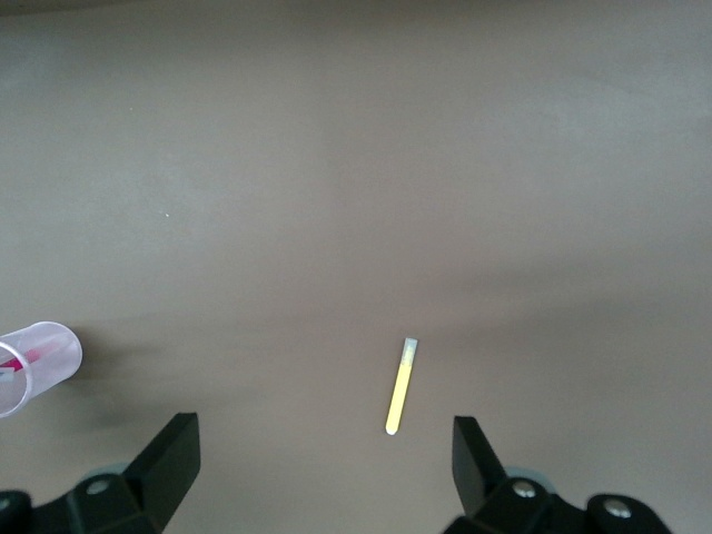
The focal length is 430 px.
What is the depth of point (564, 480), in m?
0.597
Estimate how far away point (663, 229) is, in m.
0.556
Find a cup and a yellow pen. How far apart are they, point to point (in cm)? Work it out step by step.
Cup: at (33, 362), depth ≈ 47.4 cm
Yellow pen: at (399, 385), depth ≈ 57.4 cm
Difference in the image plane ≈ 41.9 cm
Depth difference = 57.4 - 47.4 = 10.0 cm
Straight-line distance = √(difference in the image plane² + depth difference²) = √(41.9² + 10.0²) = 43.1 cm
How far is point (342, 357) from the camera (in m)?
0.571
